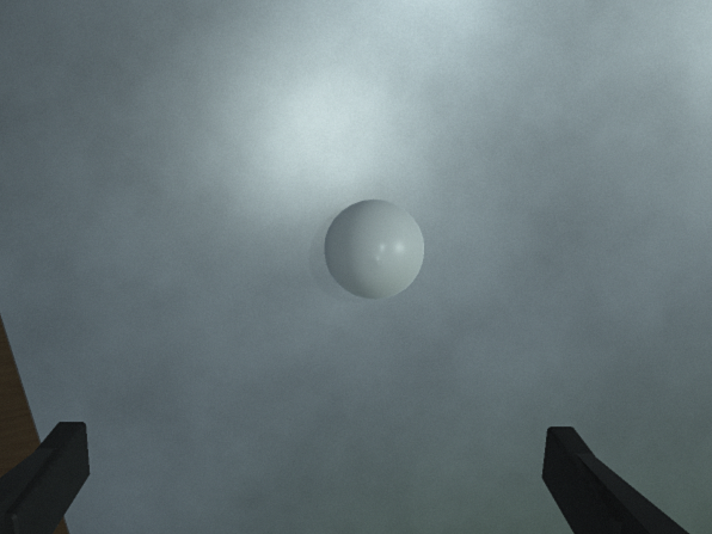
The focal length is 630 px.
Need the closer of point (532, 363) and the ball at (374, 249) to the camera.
the ball at (374, 249)
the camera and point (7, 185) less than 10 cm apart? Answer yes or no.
no
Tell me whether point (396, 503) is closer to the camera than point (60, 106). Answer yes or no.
no
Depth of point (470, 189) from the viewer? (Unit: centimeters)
28.6 cm
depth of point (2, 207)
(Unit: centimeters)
27.3 cm
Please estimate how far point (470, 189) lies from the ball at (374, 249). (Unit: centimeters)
6.6 cm
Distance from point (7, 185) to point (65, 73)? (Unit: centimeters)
5.6 cm
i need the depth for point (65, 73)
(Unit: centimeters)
26.0 cm
